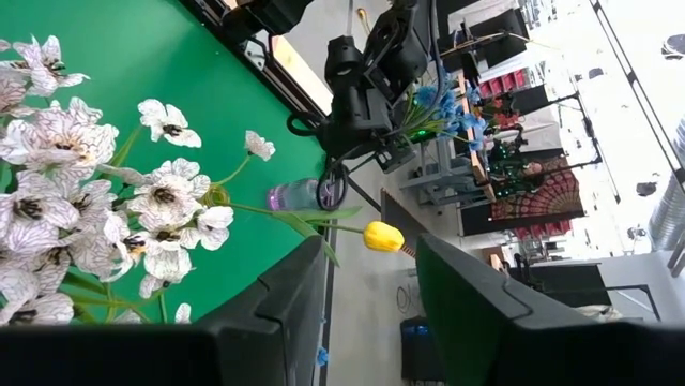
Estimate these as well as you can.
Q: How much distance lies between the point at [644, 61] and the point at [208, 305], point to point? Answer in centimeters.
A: 515.0 cm.
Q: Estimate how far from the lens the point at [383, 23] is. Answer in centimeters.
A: 42.9 cm.
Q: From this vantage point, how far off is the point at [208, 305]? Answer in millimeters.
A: 516 mm.
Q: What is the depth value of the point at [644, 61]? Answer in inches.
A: 151.0 in.
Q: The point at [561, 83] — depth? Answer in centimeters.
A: 428.9 cm.
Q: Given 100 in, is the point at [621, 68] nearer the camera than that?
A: No.
